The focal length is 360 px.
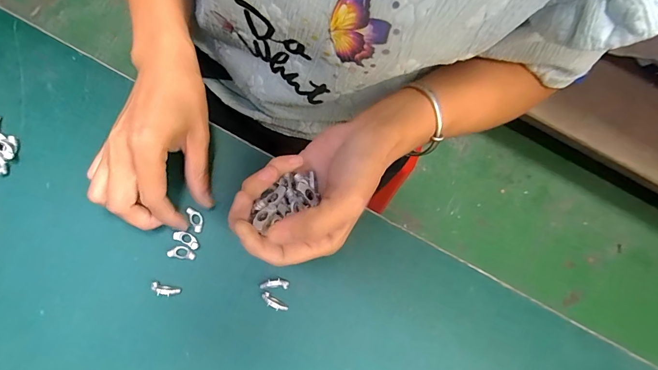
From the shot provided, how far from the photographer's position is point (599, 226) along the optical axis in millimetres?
1148

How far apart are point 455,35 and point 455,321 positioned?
0.205 metres

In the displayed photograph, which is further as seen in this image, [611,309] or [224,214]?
[611,309]

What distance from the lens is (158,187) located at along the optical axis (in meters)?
0.236

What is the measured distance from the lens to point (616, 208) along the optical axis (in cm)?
120.0

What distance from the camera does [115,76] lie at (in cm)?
29.8

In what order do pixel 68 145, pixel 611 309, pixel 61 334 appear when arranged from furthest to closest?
pixel 611 309, pixel 68 145, pixel 61 334

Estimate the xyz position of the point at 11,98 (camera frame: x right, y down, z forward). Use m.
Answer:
(-0.262, -0.072, 0.278)

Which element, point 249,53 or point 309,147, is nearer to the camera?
point 309,147

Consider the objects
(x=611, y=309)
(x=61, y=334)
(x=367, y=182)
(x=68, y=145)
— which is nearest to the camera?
(x=367, y=182)

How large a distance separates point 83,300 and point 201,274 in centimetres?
9.0

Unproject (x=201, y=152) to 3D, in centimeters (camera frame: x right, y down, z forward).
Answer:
(-9.6, -2.4, 26.3)

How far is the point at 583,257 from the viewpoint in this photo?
1.106m

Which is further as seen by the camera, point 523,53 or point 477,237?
point 477,237

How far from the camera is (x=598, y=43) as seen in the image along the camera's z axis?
22.7cm

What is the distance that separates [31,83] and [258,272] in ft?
0.811

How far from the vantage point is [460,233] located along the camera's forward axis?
3.525ft

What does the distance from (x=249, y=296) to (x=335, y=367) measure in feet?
0.270

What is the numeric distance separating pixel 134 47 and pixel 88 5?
44.05 inches

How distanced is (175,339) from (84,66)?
239mm

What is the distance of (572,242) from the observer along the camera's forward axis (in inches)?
43.82

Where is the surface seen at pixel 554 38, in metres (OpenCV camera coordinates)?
(0.143, -0.094, 0.248)

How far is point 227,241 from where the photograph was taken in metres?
0.277
